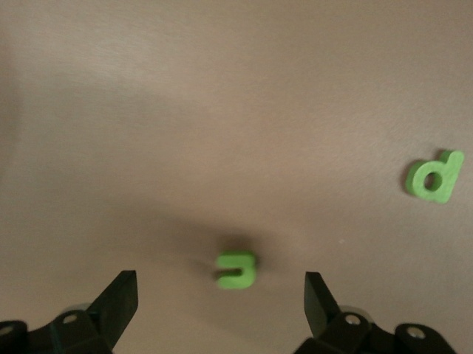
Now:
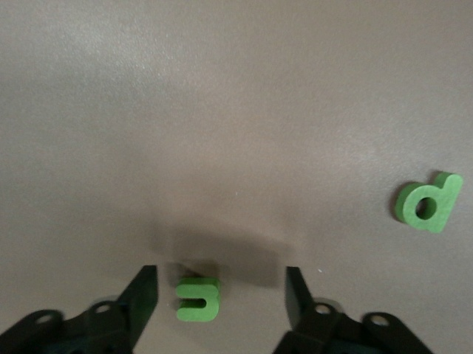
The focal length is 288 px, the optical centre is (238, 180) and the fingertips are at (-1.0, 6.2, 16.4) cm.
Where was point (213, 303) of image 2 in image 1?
[250, 271]
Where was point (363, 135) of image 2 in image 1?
[374, 121]
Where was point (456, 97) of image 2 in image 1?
[455, 85]
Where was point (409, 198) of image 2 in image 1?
[418, 174]
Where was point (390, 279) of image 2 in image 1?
[404, 246]
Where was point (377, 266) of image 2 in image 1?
[392, 235]
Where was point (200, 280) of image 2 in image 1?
[237, 252]
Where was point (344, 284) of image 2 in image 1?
[363, 253]
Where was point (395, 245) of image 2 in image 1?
[407, 216]
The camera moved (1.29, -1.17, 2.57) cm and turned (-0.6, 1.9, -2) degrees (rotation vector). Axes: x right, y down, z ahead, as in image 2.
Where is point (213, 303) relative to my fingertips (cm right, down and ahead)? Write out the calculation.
Same point in image 1: (250, 271)
Lens distortion: small
With the camera's turn undone = (250, 271) rotated by (0.6, -1.9, 2) degrees = (237, 268)
Parallax in y = 268 - 303 = -35 px
Pixels from centre = 268 - 180 = 88 px
Depth = (focal length * move down - pixels from centre * move ahead) / parallax = (288 * (-1.17) - 88 * 2.57) / (-35) = (-336.96 - 226.16) / (-35) = -563.12 / (-35) = 16.1 cm
Right of the camera = (x - centre x) * depth / focal length = (213 - 238) * 16.1 / 288 = -1.4 cm
Down from the camera = (y - centre y) * depth / focal length = (303 - 180) * 16.1 / 288 = 6.9 cm
From the fingertips = (right, down, depth) - fingertips = (-1.4, 6.9, 16.1) - (-1.0, 6.2, 16.4) = (-0.4, 0.7, -0.3) cm
Would closing now pinch that exact spot? yes
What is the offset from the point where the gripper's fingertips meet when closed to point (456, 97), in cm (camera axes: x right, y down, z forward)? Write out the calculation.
Same point in image 1: (455, 85)
Lens distortion: small, but the parallax is too slight for a reliable depth
Depth: about 14.4 cm
Right of the camera = (x - centre x) * depth / focal length = (456 - 238) * 14.4 / 288 = 10.9 cm
Down from the camera = (y - centre y) * depth / focal length = (97 - 180) * 14.4 / 288 = -4.2 cm
From the fingertips = (right, down, depth) - fingertips = (10.9, -4.2, 14.4) - (-1.0, 6.2, 16.4) = (11.9, -10.4, -2.0) cm
Would closing now pinch that exact spot? no
